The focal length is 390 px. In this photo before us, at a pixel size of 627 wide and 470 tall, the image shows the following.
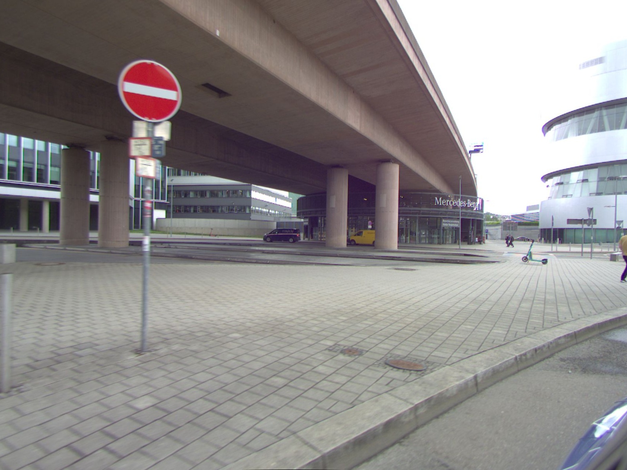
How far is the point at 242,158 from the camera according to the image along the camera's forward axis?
38789 mm

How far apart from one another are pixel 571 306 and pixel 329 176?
29811mm

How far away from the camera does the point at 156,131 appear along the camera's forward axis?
158 inches

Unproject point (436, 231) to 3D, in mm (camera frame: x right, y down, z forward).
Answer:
(18817, -505, 60750)

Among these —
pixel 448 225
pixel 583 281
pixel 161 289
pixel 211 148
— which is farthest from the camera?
pixel 448 225

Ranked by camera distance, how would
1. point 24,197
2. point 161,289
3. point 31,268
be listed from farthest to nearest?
point 24,197
point 31,268
point 161,289

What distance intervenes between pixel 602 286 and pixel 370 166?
95.9 feet

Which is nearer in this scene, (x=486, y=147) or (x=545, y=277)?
(x=545, y=277)

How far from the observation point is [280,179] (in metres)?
49.2

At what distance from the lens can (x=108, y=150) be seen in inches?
1027

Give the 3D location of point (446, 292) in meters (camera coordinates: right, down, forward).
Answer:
(2.80, 1.17, 8.39)

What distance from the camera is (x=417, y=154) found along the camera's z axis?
135 feet

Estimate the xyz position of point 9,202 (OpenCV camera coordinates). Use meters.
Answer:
(-44.13, -4.53, 54.22)

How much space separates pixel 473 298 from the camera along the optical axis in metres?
7.90

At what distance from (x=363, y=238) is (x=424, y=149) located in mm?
12758

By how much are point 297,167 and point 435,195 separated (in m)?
29.4

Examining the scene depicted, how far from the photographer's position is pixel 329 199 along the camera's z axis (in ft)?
119

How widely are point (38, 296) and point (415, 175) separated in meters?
43.0

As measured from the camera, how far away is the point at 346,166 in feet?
127

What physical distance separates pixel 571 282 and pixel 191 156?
3066 cm

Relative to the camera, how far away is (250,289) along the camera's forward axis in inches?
301

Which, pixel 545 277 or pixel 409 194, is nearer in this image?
pixel 545 277
